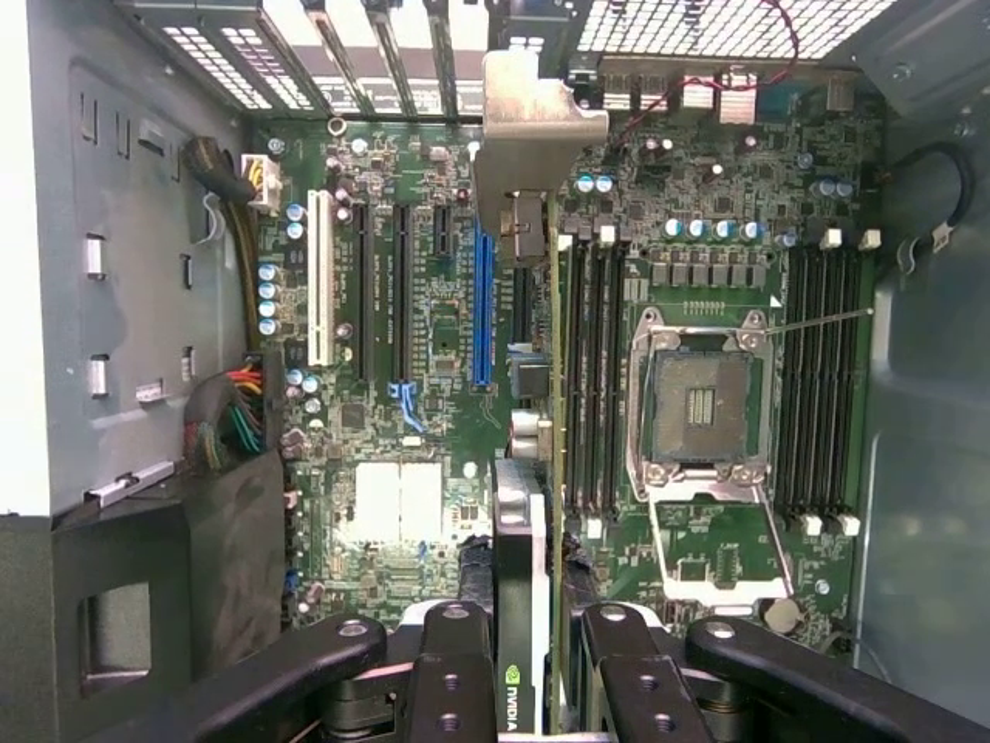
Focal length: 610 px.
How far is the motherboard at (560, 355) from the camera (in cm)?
32.0
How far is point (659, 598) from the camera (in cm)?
33.1
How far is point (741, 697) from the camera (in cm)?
9.3
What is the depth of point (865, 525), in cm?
32.4
